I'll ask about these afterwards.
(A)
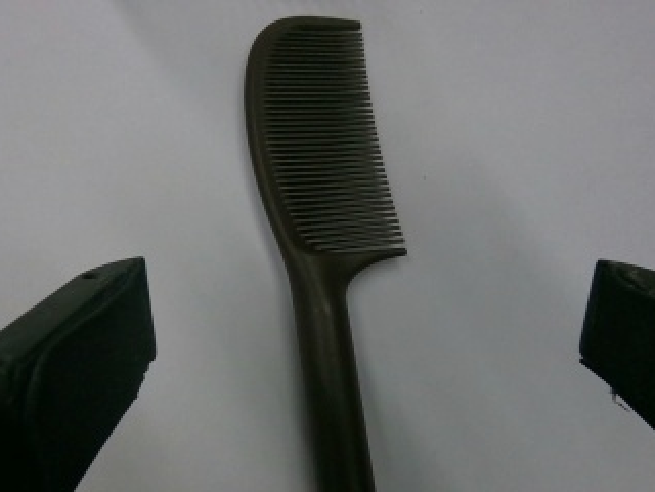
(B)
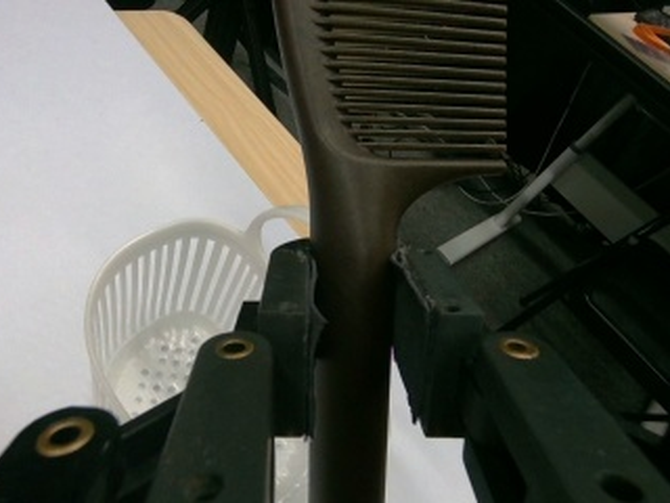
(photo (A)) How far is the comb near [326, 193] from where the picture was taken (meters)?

That's 0.166 metres.

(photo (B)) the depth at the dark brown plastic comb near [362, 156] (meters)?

It's about 0.077 metres away.

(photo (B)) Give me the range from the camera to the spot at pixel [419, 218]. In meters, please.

Estimated at 1.550 metres.

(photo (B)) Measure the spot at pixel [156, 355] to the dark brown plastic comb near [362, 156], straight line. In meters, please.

Just about 0.227 metres.

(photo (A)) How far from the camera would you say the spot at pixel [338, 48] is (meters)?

Roughly 0.183 metres.

